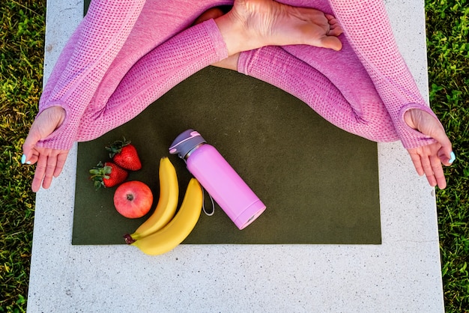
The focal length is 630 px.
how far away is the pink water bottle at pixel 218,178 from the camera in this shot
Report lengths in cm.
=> 122.1 cm
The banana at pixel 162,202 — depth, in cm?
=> 124.0 cm
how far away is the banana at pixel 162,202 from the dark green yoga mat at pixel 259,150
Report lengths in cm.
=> 22.2 cm
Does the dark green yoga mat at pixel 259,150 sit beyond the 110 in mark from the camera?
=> No
